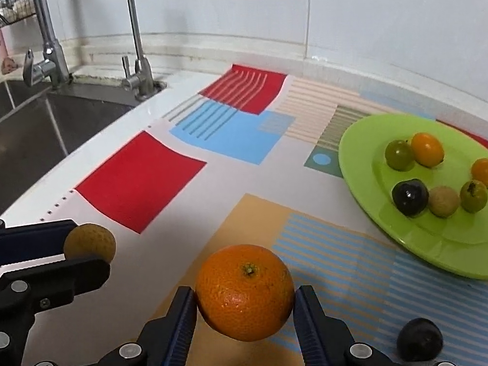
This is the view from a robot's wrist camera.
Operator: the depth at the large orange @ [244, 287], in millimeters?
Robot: 103 mm
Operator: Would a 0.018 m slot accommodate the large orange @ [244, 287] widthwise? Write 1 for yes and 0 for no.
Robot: 0
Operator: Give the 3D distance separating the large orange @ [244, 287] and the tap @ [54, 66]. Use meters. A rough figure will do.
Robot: 0.62 m
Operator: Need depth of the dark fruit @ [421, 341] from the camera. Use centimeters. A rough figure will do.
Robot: 13 cm
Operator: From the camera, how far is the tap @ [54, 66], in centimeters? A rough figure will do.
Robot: 47 cm
